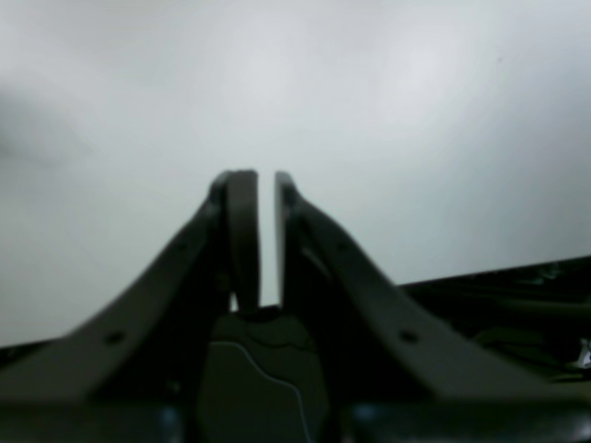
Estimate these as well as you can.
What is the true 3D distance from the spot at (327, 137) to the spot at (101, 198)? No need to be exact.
15 centimeters
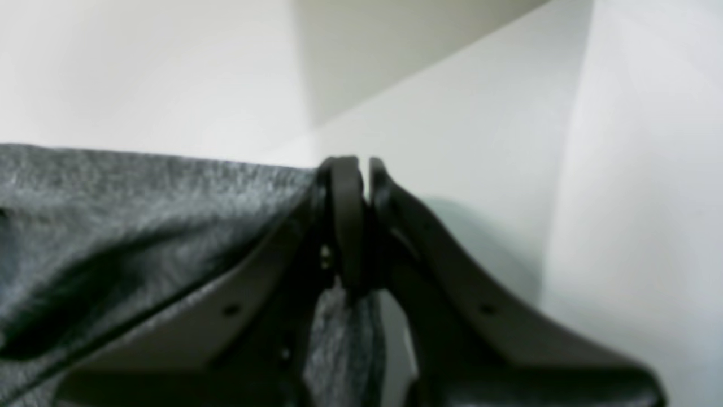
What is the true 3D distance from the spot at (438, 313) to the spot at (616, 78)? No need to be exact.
19 centimeters
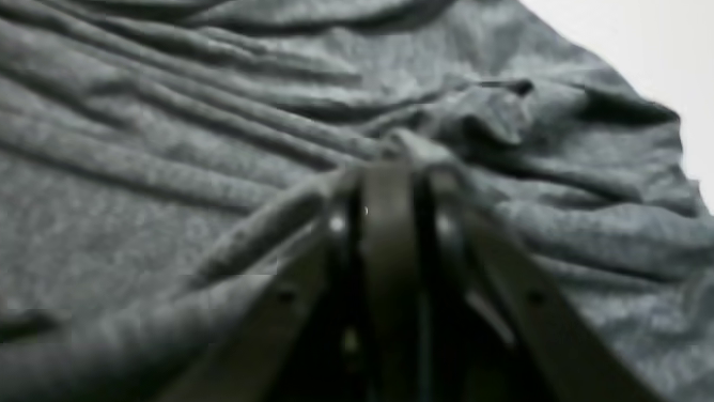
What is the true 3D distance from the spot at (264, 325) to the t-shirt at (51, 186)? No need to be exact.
26 centimeters
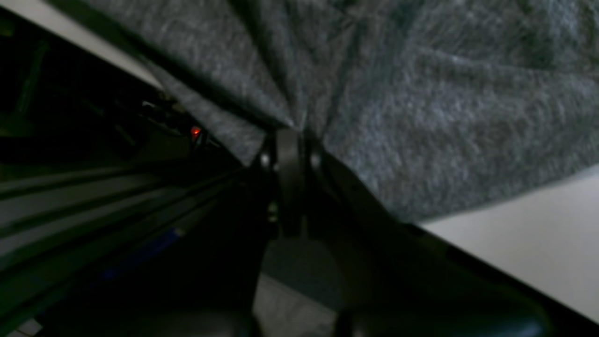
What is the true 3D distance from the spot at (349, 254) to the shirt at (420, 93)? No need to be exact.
8 centimeters
